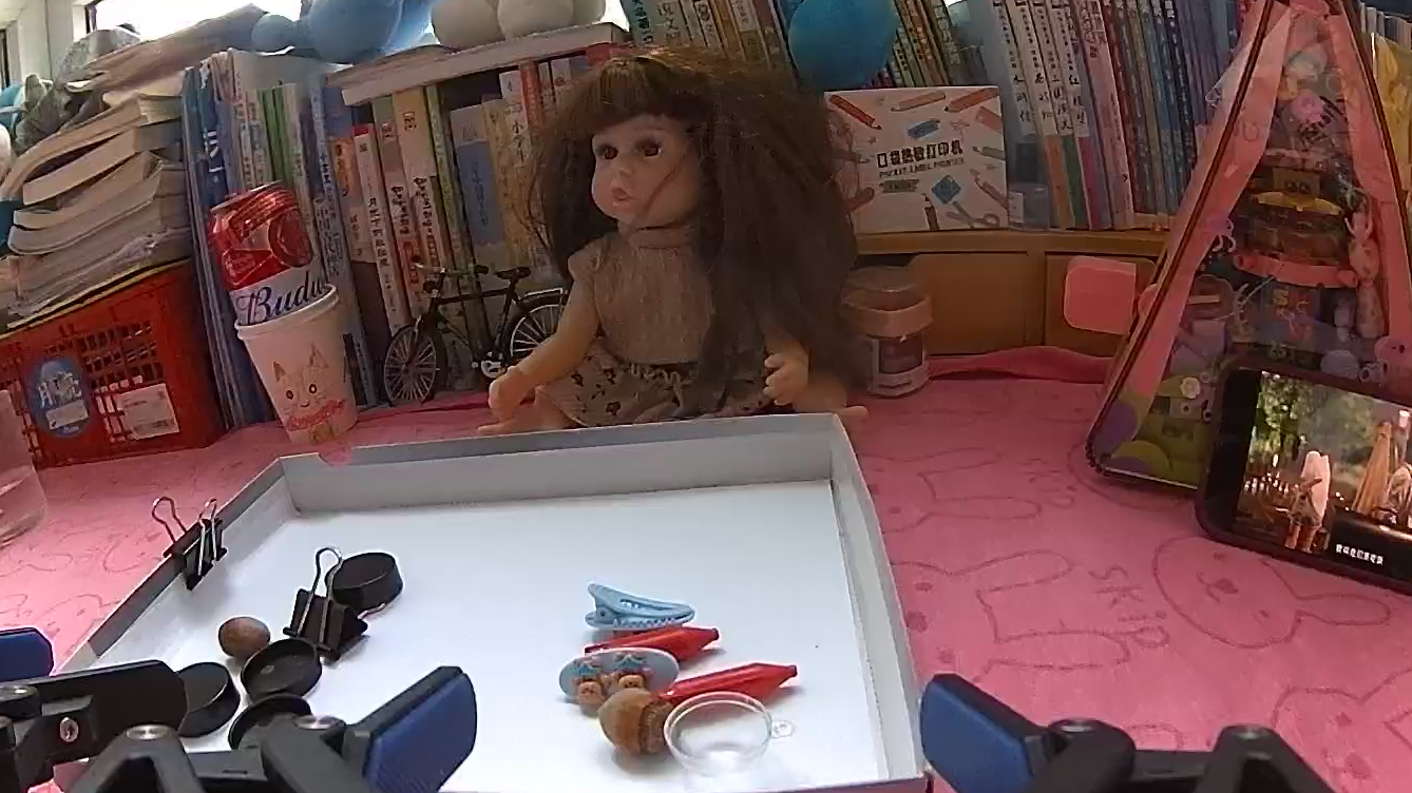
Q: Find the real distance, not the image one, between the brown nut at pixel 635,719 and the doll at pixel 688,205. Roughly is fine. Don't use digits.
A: two hundred eighty-six millimetres
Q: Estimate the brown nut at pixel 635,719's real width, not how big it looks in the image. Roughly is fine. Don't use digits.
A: twenty millimetres
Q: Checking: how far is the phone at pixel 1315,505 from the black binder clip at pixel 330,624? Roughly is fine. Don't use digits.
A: four hundred ten millimetres
